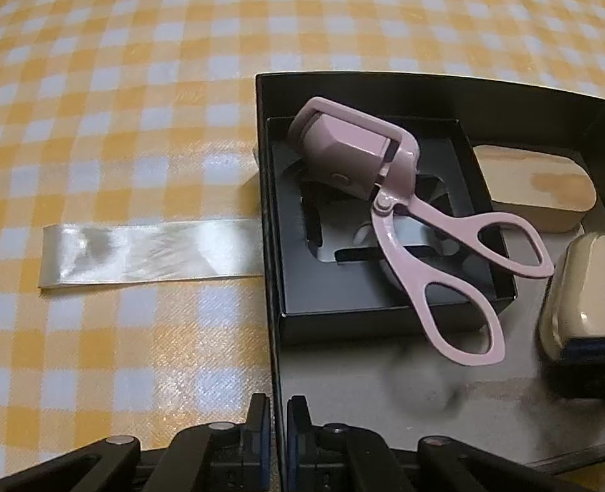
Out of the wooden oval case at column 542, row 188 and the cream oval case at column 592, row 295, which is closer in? The cream oval case.
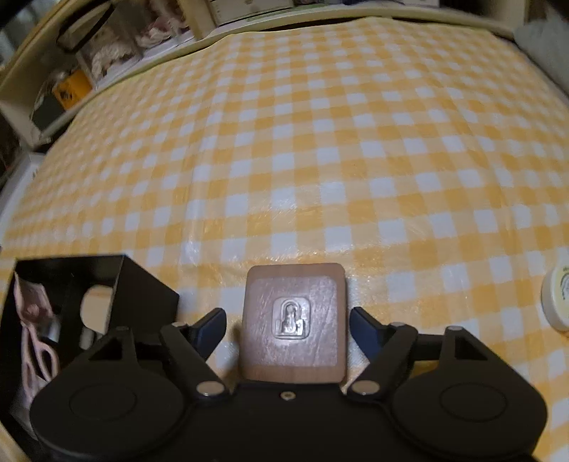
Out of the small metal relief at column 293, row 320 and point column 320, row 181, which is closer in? The small metal relief at column 293, row 320.
